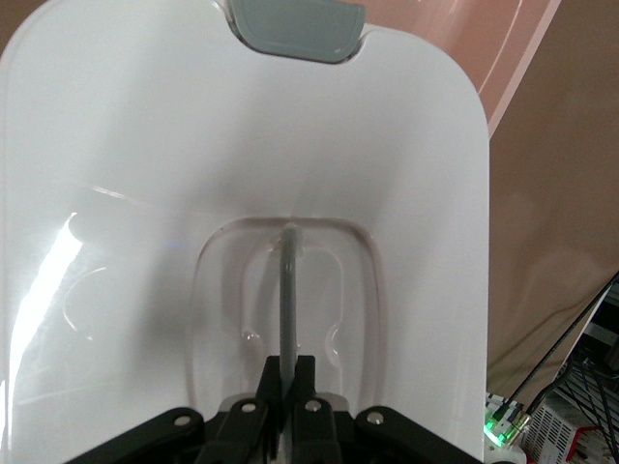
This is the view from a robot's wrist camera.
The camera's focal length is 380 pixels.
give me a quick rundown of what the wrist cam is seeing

The black gripper is at the bottom edge, with a grey rod-like object standing out in front of it over a shiny white plastic lid or container with a rounded recessed panel. A grey latch sits at the top edge of the white plastic, with something pink behind it. On the right there's a brown surface, plus some cables and electronics with a green light in the lower corner.

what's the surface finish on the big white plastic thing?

smooth and glossy

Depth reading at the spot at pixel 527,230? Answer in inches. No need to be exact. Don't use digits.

Twenty-four inches

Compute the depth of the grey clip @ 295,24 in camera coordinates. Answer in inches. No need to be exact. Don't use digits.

Seven inches

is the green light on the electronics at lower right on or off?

It's on, glowing bright green.

